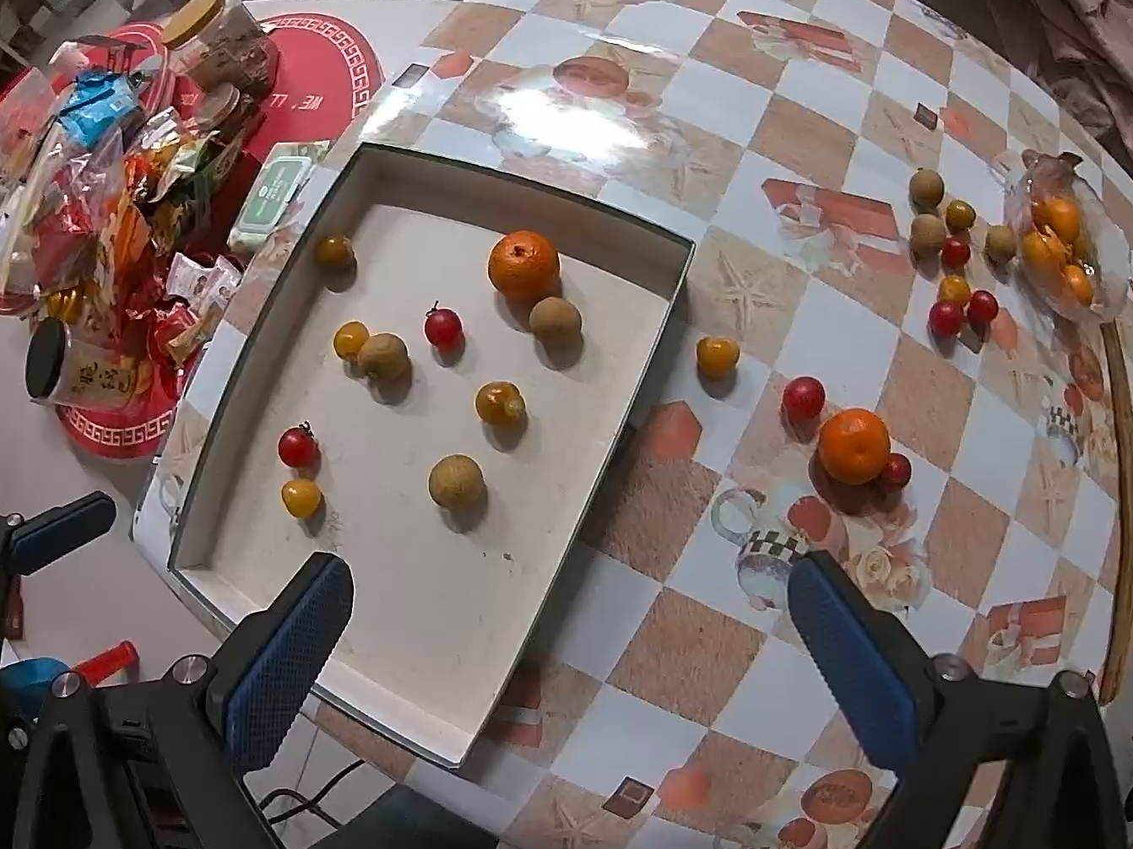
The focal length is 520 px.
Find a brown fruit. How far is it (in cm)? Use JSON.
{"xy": [456, 483], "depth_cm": 23.7}
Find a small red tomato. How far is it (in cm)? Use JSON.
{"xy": [803, 395], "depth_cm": 24.1}
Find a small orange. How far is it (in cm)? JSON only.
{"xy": [855, 440], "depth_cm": 22.3}
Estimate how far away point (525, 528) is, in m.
0.255
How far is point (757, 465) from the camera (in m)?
0.255
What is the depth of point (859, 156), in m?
0.276
